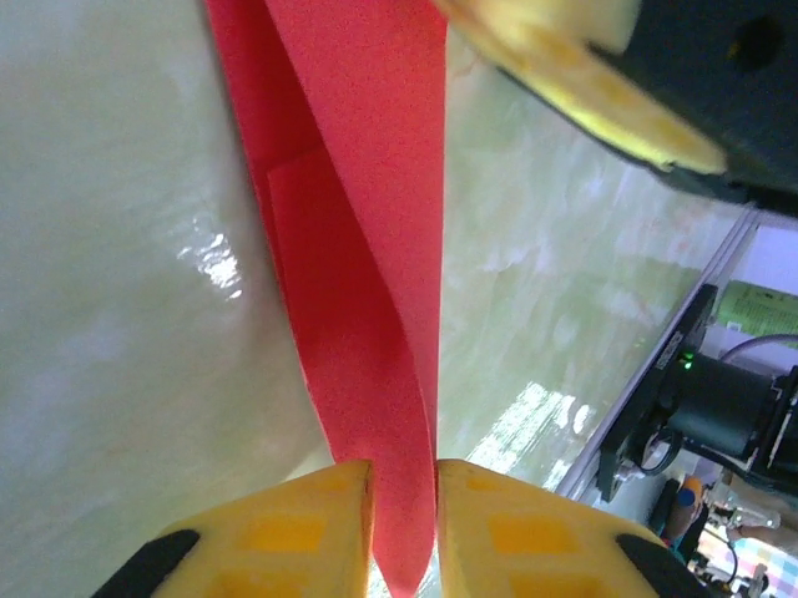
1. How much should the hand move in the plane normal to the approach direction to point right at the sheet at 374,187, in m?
left 0.005 m; up 0.049 m
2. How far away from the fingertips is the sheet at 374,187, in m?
0.050 m
